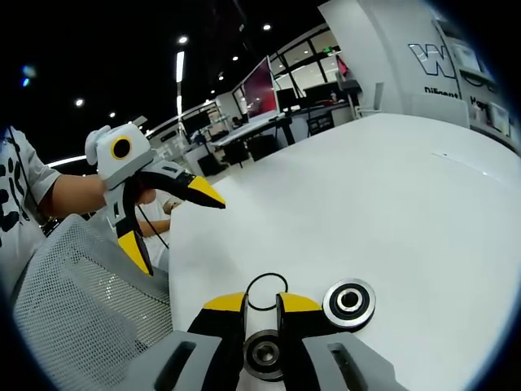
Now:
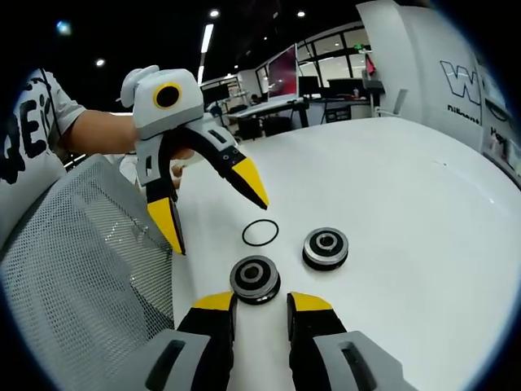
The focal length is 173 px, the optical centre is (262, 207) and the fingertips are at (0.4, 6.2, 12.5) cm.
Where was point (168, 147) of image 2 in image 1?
[133, 193]
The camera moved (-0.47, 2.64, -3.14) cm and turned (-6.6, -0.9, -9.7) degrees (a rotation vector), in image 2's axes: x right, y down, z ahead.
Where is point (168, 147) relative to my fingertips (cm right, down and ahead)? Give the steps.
Same point in image 1: (133, 193)
Lens distortion: too large to triangulate
Estimated depth: about 16.9 cm
Right of the camera: about -10.7 cm
Down from the camera: about -6.9 cm
Offset = (right, down, depth) - fingertips = (-10.7, -6.9, 16.9) - (0.4, 6.2, 12.5) = (-11.1, -13.1, 4.4) cm
Between the fingers? no
